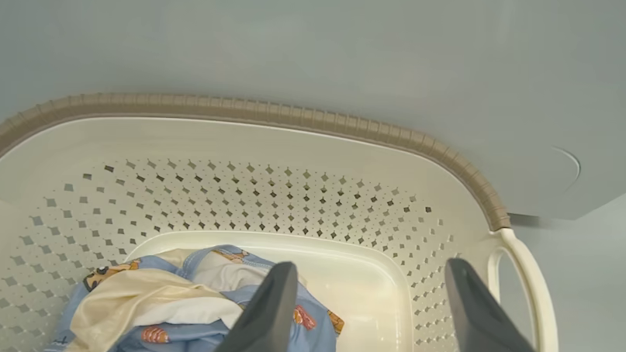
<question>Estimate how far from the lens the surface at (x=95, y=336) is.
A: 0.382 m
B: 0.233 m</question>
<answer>B</answer>
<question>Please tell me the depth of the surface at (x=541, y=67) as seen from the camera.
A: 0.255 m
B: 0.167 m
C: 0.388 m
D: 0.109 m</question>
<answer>B</answer>
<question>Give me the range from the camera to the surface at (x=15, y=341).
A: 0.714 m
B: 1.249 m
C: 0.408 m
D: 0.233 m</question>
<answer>D</answer>
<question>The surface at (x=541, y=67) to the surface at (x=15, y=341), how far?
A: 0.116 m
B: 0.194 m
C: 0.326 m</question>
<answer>C</answer>
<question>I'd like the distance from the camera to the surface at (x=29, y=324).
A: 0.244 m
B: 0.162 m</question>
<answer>A</answer>
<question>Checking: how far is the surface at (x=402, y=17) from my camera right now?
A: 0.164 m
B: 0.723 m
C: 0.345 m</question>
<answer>A</answer>
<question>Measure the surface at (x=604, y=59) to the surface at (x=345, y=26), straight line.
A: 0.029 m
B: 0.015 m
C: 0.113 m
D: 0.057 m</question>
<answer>C</answer>
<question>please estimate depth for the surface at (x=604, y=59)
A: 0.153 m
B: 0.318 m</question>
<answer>A</answer>
